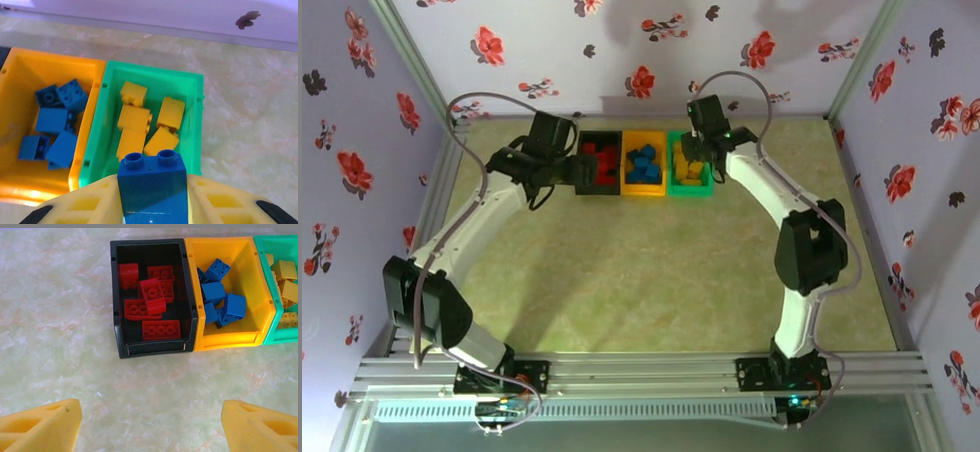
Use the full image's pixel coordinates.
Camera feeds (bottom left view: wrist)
- How far is the fingertip position from the black bin located at (153, 347)?
- The gap is 0.19 m.
